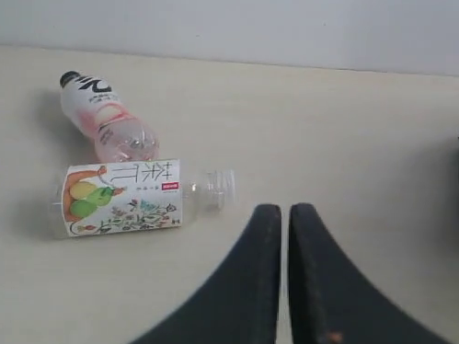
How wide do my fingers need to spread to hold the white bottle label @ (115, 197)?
~69 mm
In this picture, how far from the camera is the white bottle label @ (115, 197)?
~445 mm
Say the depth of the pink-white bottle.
~558 mm
